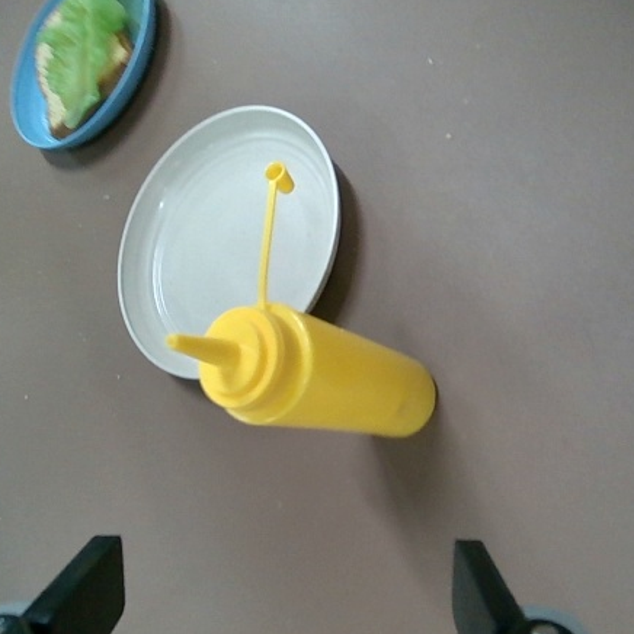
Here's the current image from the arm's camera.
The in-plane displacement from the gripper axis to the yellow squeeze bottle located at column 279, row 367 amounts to 0.7cm left and 4.8cm up.
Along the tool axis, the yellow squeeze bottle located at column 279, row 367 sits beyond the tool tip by 4.0cm.
